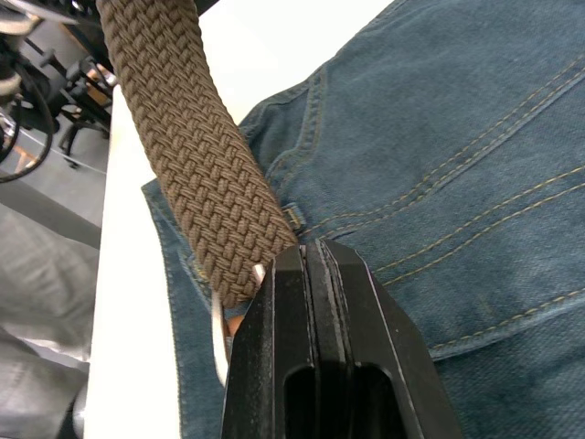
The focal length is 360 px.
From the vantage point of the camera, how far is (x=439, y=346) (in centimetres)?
9.4

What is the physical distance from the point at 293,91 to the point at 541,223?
0.484 feet

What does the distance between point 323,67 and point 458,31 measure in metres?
0.071

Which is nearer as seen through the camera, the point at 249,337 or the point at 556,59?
the point at 249,337

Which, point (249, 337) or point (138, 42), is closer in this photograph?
point (249, 337)

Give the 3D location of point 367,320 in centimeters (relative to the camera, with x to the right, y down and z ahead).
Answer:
(1.3, 1.9, 6.3)

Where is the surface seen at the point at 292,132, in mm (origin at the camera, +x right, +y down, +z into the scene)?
(0, -44, 189)

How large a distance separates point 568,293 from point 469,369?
0.100 feet

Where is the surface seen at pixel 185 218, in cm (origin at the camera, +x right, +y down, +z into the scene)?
(-3.3, 0.1, 11.0)

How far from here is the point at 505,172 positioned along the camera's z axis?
11.7 centimetres

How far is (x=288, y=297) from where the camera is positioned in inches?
2.63

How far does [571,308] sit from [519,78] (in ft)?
0.318

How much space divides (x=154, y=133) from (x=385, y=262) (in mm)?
88

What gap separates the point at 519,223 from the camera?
0.103 m

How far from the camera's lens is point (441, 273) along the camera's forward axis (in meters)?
0.106

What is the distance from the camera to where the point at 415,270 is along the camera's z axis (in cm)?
11.0

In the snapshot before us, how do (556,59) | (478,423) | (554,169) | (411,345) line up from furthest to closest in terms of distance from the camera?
(556,59), (554,169), (478,423), (411,345)

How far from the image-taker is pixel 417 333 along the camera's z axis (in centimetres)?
6.3

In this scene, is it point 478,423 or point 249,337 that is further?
point 478,423

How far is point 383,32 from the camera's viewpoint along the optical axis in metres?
0.197

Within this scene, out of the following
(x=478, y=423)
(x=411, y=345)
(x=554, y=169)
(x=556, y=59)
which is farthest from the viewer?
(x=556, y=59)

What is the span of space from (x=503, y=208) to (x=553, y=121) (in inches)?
1.64

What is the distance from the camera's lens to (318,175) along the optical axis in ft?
0.509
